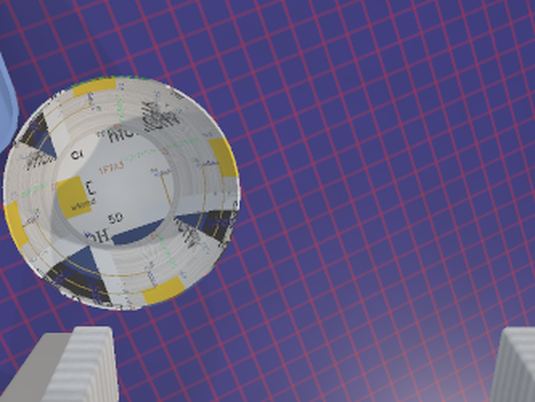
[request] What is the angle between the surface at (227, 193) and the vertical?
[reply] 14°
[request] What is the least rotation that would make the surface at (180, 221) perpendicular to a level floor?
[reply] 31°
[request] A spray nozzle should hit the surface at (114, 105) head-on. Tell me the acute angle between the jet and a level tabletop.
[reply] 27°
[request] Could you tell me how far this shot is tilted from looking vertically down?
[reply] 19°
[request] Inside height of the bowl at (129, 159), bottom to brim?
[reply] 2.8 in
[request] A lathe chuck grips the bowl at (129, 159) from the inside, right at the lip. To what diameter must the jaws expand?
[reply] 5.6 in
